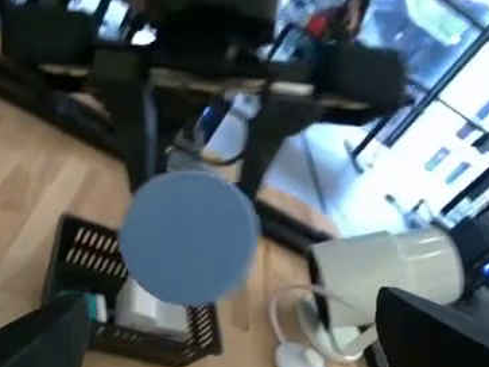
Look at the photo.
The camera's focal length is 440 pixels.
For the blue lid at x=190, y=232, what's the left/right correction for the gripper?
Left: 14 mm
